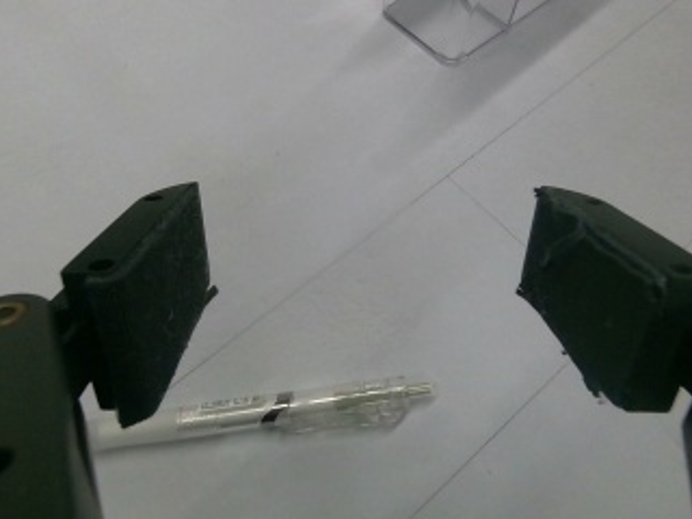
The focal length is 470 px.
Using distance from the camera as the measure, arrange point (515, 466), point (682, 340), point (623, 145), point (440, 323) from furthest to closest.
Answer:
point (623, 145) > point (440, 323) > point (515, 466) > point (682, 340)

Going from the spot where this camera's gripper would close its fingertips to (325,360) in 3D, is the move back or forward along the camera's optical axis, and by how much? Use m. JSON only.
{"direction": "forward", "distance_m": 0.080}

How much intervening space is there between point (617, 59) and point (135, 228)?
0.854ft

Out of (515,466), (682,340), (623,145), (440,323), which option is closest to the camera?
(682,340)

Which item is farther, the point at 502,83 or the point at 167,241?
the point at 502,83

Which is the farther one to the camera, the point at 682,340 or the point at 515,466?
the point at 515,466

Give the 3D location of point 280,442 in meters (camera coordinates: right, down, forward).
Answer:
(-0.025, 0.069, 0.175)

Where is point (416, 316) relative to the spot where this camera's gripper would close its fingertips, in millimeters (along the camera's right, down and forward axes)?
(26, 28, 86)

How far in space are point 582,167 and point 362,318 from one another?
12.6 centimetres

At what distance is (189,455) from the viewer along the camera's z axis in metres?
0.174

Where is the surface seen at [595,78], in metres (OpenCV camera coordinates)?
(0.128, -0.092, 0.241)

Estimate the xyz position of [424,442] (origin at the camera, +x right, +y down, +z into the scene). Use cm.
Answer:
(2.9, 6.8, 17.4)

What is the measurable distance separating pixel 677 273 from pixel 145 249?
0.087 meters

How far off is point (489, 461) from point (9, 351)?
0.517ft

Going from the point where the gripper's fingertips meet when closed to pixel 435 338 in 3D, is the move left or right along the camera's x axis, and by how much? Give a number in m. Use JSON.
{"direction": "right", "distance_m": 0.034}

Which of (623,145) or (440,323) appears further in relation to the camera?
(623,145)

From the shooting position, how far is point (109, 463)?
17.4 centimetres

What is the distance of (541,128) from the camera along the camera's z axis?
230 mm

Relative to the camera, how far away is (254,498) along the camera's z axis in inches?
6.62

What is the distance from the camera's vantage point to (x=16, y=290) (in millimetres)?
204

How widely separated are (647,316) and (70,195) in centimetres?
23.8

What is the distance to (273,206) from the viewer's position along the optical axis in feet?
0.713

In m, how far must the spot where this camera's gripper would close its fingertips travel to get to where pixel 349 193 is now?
0.114

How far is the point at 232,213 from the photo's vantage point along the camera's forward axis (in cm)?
21.6

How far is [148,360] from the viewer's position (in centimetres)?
8.1

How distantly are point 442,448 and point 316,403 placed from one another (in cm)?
4.9

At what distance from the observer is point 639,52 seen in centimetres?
24.7
